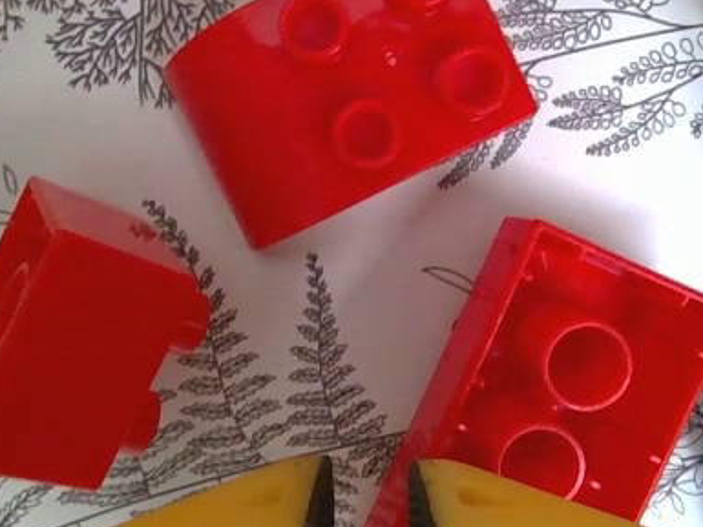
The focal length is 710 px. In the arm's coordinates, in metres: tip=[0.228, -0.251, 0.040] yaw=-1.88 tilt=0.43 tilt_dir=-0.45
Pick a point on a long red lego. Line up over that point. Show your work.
Long red lego: pixel (577, 358)
Spot straight below the gripper: (360, 429)
Gap right in the picture ≈ 0.032 m
Gap up in the picture ≈ 0.014 m
Picture right, in the arm's axes = (cos(yaw), sin(yaw)) = (cos(-1.88), sin(-1.88)) = (-0.304, -0.953)
Picture up, in the arm's axes = (-sin(yaw), cos(yaw)) = (0.953, -0.304)
Move = gap right × picture right + gap up × picture up = 0.032 × (-0.304, -0.953) + 0.014 × (0.953, -0.304) = (0.004, -0.035) m
Target = tip + move = (0.228, -0.251) + (0.004, -0.035) = (0.232, -0.286) m
Length of the move = √(0.004² + (-0.035)²) = 0.035 m
Lined up before moving (within 0.02 m)? 0.035 ≥ 0.02, so no
